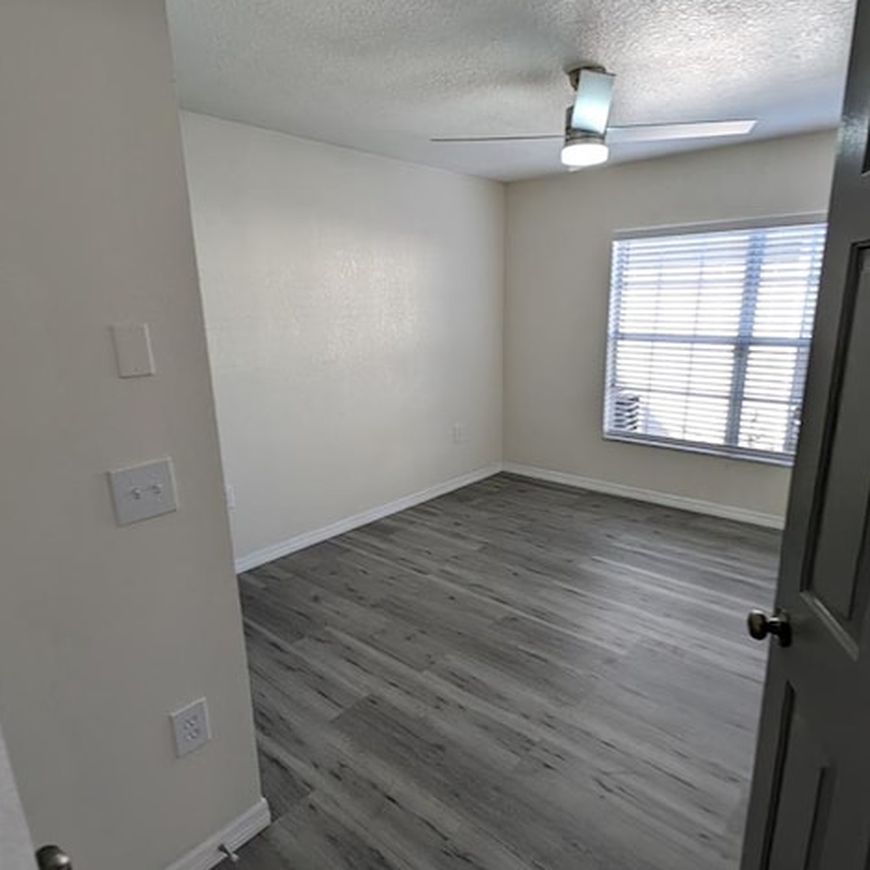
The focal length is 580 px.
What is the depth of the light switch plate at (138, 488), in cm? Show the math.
Opposite edges: (110, 498), (176, 482)
Actual size ≈ 15.4 cm
Apparent size = sqrt((176 - 110)^2 + (498 - 482)^2) = 68 px
Distance from the camera = focal length * actual size / apparent size = 580 * 15.4 / 68 = 131.4 cm
